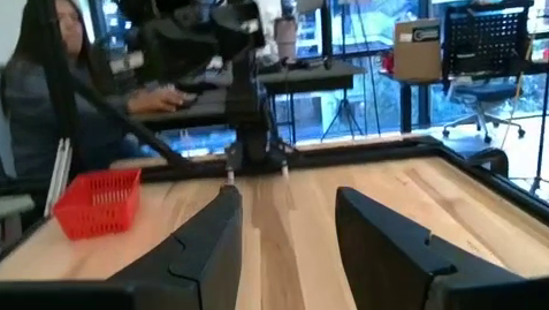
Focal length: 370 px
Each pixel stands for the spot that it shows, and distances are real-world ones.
How far off is the spot at pixel (403,166) from the spot at pixel (61,44)?
Answer: Roughly 686 mm.
How far off is the spot at pixel (291,302) from the spot at pixel (230,106)?
Answer: Roughly 401 mm.
How far off is the spot at pixel (153,30) from the spot at pixel (117,240)?
Answer: Roughly 336 mm.
Camera distance of the spot at pixel (230,106)?
Answer: Roughly 693 mm.
